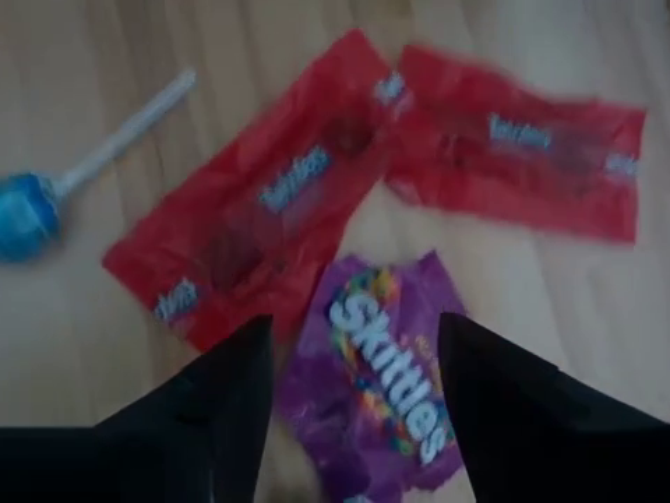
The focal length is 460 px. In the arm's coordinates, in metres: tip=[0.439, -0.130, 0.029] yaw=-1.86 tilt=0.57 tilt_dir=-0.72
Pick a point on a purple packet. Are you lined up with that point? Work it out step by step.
Purple packet: pixel (359, 400)
Spot straight below the gripper: (313, 331)
Error right in the image ≈ 0.013 m
Error up in the image ≈ -0.020 m
Image right, in the arm's axes = (cos(yaw), sin(yaw)) = (cos(-1.86), sin(-1.86)) = (-0.285, -0.958)
Image up, in the arm's axes = (-sin(yaw), cos(yaw)) = (0.958, -0.285)
Move = error right · image right + error up · image up = 0.013 · (-0.285, -0.958) + (-0.020) · (0.958, -0.285) = (-0.023, -0.007) m
Target = tip + move = (0.439, -0.130) + (-0.023, -0.007) = (0.416, -0.137) m
Length of the move = √((-0.023)² + (-0.007)²) = 0.024 m
Lined up (within 0.02 m)? 0.024 ≥ 0.02, so no
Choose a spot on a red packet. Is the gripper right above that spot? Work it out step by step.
Red packet: pixel (519, 158)
Spot straight below the gripper: (313, 331)
Error right in the image ≈ 0.080 m
Error up in the image ≈ 0.064 m
Image right, in the arm's axes = (cos(yaw), sin(yaw)) = (cos(-1.86), sin(-1.86)) = (-0.285, -0.958)
Image up, in the arm's axes = (-sin(yaw), cos(yaw)) = (0.958, -0.285)
Move = error right · image right + error up · image up = 0.080 · (-0.285, -0.958) + 0.064 · (0.958, -0.285) = (0.039, -0.095) m
Target = tip + move = (0.439, -0.130) + (0.039, -0.095) = (0.478, -0.225) m
Length of the move = √(0.039² + (-0.095)²) = 0.103 m
Lined up (within 0.02 m)? 0.103 ≥ 0.02, so no
